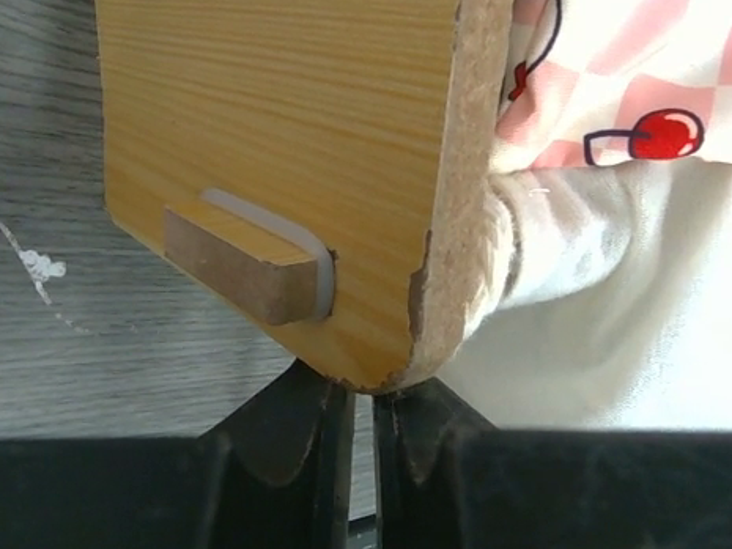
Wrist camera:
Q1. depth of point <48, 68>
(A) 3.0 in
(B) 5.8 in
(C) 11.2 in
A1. B

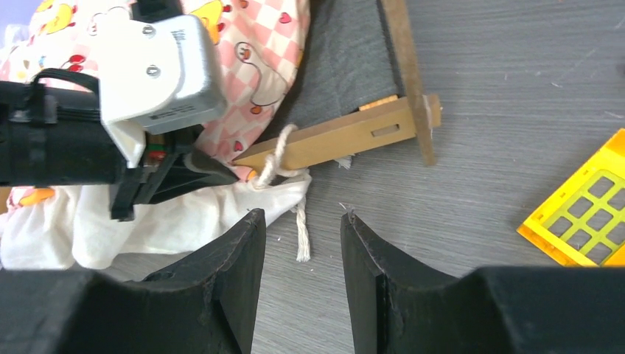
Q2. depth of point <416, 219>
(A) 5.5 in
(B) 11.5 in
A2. B

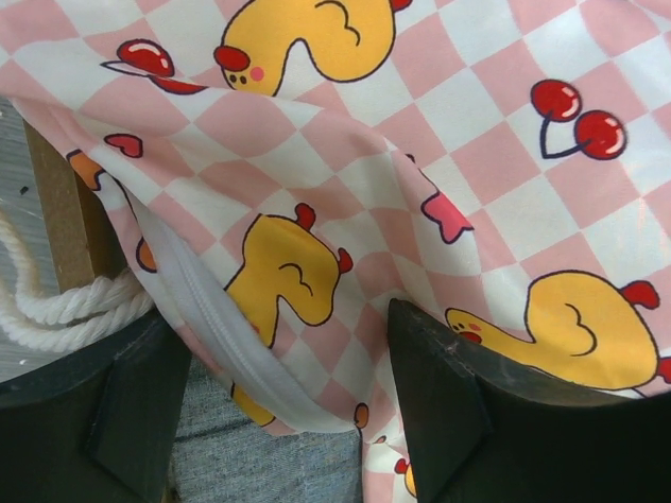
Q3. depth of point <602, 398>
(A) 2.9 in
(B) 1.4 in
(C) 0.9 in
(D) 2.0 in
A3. A

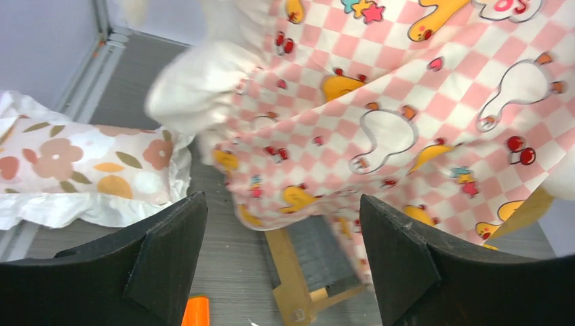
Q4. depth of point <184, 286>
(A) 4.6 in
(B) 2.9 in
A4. A

